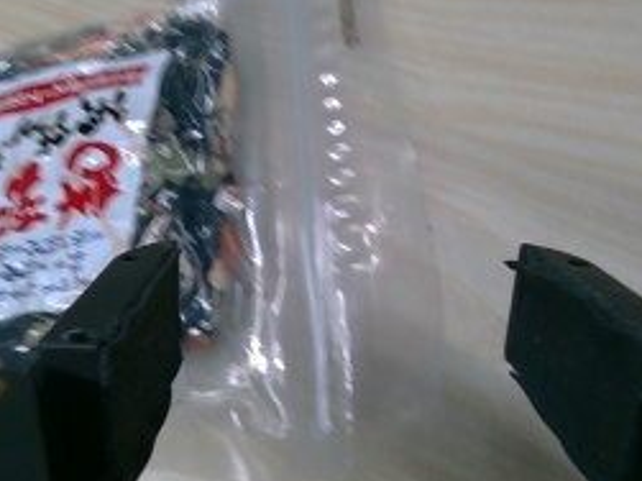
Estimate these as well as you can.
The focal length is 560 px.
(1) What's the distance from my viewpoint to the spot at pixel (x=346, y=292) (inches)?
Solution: 5.8
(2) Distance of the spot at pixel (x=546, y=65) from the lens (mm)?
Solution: 163
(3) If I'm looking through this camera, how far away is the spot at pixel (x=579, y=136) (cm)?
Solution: 15.0
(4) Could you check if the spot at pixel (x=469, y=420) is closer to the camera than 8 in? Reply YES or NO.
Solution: YES
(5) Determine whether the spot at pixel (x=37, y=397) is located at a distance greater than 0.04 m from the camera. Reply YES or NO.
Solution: YES
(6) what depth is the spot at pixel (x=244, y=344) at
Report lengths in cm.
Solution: 14.4
